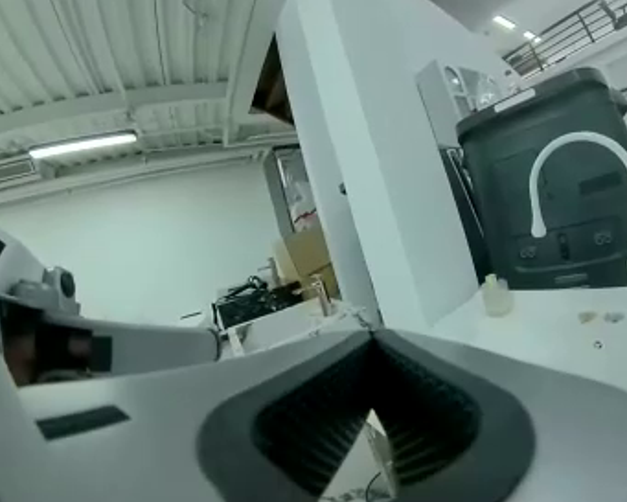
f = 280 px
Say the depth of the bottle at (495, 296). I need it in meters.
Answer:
0.577 m
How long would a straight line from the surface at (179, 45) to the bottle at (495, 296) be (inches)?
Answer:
111.9 in
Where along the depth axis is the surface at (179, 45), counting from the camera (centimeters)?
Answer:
196.7 cm
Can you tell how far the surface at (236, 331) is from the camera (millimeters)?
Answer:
1166 mm
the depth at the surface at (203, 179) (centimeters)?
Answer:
400.6 cm
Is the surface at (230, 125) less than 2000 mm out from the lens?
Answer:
No
